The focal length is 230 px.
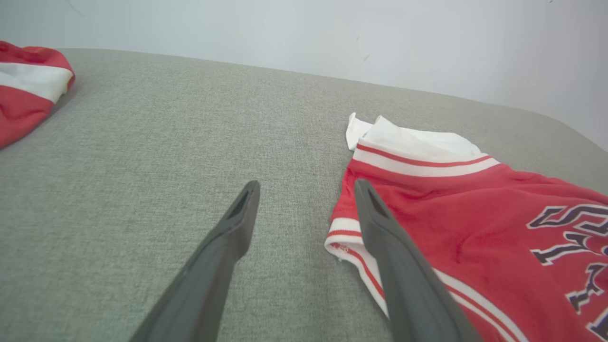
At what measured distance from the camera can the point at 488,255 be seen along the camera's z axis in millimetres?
141

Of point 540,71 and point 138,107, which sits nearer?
point 138,107

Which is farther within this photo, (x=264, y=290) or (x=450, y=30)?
(x=450, y=30)

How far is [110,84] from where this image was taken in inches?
9.37

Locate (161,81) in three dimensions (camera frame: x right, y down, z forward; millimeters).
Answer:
(-164, -114, 258)

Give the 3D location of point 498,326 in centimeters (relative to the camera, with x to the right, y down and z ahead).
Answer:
(9.8, 7.4, 11.2)

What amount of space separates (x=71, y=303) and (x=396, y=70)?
0.652m

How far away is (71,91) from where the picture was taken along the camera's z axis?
0.220 metres

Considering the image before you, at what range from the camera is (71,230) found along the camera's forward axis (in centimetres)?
12.9

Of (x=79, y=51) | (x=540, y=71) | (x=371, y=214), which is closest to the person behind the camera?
(x=371, y=214)

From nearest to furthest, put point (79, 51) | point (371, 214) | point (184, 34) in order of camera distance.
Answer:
point (371, 214), point (79, 51), point (184, 34)

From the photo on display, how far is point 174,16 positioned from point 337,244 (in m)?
0.558

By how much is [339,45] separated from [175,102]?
1.368 feet

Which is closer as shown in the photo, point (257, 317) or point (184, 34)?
point (257, 317)

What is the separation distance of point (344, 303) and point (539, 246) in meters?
0.139

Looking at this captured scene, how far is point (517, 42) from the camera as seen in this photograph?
0.530 meters

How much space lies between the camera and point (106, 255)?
0.407 feet

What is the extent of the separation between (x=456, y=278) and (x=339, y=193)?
0.092 meters

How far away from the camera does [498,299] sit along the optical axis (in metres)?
0.125

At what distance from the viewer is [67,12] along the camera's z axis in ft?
1.379

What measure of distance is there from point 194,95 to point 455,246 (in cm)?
27.2

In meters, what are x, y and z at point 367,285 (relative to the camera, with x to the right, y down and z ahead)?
(0.036, 0.060, 0.133)

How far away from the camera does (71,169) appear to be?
0.509ft
